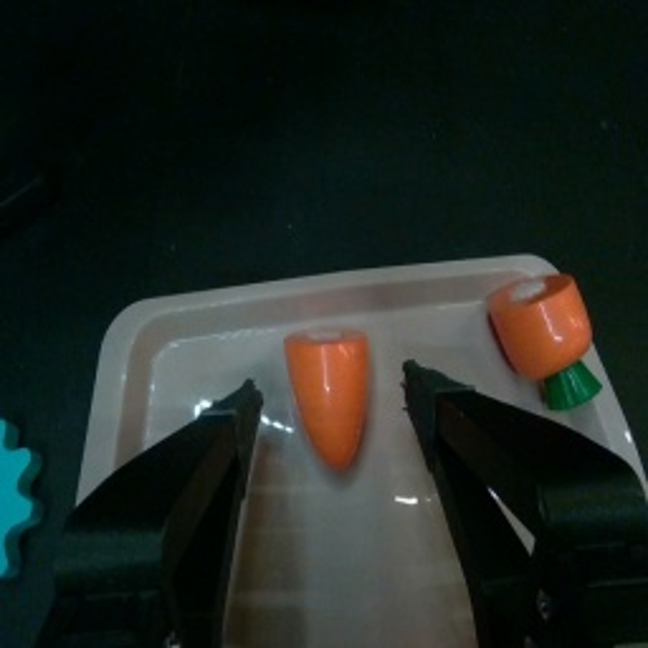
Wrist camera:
Which has more distance from the camera: the carrot at (330, 401) or the spot at pixel (102, 532)? Reply in plain English.
=> It's the carrot at (330, 401).
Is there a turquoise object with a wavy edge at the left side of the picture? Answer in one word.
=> Yes
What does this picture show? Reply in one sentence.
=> Two pieces of a toy carrot sit on a pale tray on a dark surface, with black gripper fingers reaching in on either side of the pointed piece.
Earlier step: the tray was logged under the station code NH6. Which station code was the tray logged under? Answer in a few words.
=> Station code NH6
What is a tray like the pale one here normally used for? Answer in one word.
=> Carrying
What's the z-distance of the spot at pixel (583, 499) from the camera? Reply in plain English.
=> 7.2cm or so.
